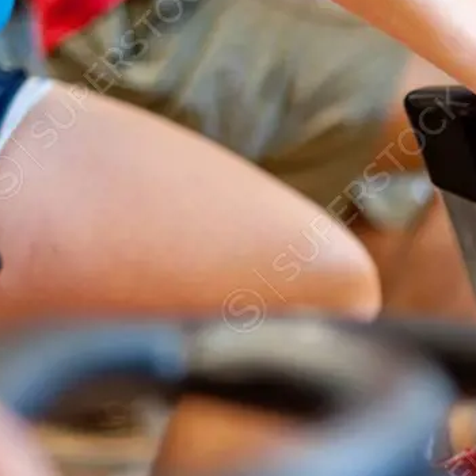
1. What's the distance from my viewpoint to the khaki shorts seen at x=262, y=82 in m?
around 2.18 metres
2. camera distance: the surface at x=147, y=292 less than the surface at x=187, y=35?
yep
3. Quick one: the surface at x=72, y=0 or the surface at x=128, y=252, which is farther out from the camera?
the surface at x=72, y=0
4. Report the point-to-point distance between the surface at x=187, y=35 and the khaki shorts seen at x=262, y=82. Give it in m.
around 0.08 metres
